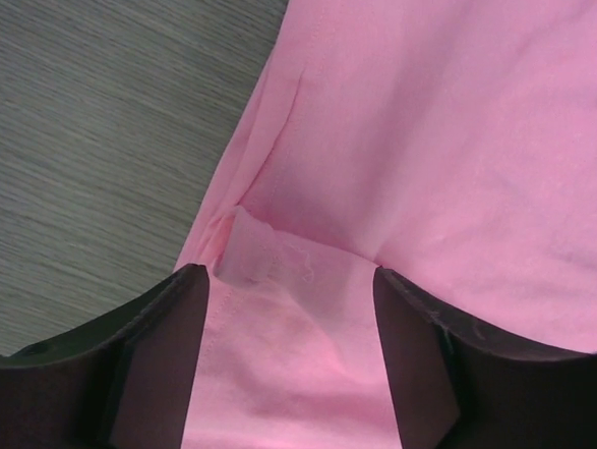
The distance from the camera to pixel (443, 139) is 18 cm.
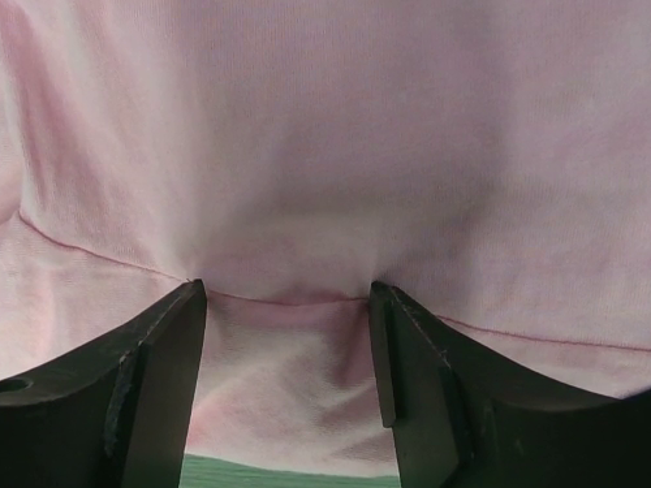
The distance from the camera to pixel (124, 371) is 8 cm.
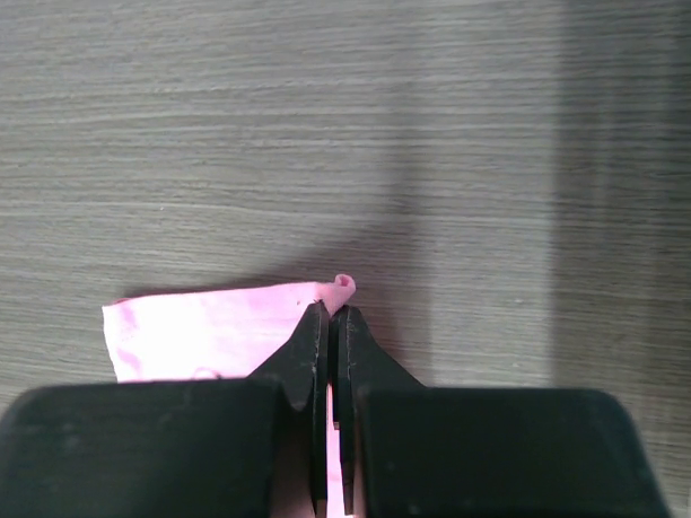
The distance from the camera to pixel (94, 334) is 25 cm.
